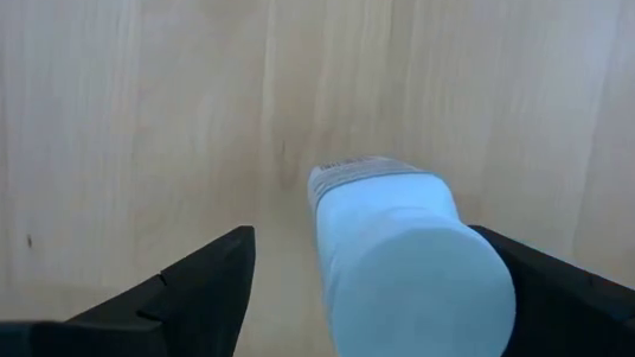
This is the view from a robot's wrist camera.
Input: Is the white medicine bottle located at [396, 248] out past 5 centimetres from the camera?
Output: yes
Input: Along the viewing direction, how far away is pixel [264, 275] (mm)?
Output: 161 millimetres
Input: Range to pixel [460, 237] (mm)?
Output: 70 millimetres
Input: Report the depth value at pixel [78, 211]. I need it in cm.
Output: 15.1 centimetres
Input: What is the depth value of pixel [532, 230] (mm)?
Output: 168 millimetres
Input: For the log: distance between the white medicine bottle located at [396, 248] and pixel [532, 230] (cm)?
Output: 12.8 centimetres
